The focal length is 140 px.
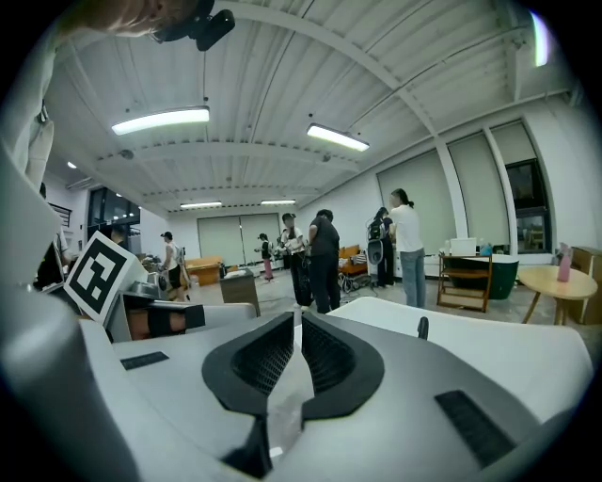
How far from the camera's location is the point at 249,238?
4925 mm

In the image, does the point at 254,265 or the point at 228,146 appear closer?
the point at 228,146

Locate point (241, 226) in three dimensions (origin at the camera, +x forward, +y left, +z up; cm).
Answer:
(482.2, 208.4, 56.9)

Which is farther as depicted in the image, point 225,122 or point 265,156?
point 265,156

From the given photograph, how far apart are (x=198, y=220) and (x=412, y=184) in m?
6.172

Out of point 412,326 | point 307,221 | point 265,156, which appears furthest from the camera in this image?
point 307,221

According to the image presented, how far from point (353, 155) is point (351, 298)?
2986mm

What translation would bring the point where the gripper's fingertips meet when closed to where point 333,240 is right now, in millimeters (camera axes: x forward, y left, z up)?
(1555, -405, 75)

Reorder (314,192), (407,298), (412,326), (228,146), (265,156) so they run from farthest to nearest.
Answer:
1. (314,192)
2. (265,156)
3. (228,146)
4. (407,298)
5. (412,326)

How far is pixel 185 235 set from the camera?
164.64 inches

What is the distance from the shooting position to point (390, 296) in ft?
6.588

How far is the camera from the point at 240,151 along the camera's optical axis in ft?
6.493

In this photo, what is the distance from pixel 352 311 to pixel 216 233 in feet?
15.997

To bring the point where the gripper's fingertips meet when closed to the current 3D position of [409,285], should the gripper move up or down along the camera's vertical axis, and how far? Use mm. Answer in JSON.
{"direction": "down", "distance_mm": 464}

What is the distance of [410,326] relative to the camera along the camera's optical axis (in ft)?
2.355

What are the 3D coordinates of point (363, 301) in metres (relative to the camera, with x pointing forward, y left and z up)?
(1.065, -0.523, -0.488)

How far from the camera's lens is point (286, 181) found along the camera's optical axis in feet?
12.399

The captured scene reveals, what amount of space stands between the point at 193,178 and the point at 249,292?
9.458 ft

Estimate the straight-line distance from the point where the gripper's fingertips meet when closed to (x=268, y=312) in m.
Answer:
2.413

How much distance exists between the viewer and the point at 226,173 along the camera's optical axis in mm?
2824

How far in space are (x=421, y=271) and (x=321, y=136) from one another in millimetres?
2228

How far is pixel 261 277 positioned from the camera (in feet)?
15.568

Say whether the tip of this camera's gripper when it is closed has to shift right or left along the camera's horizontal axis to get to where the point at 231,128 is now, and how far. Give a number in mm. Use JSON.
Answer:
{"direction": "left", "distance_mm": 978}

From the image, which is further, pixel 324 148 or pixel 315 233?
pixel 324 148

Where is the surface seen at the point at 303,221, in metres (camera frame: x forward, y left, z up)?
(5.970, -0.144, 0.878)

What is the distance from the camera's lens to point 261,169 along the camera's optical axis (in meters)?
2.974

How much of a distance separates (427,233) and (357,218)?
1812mm
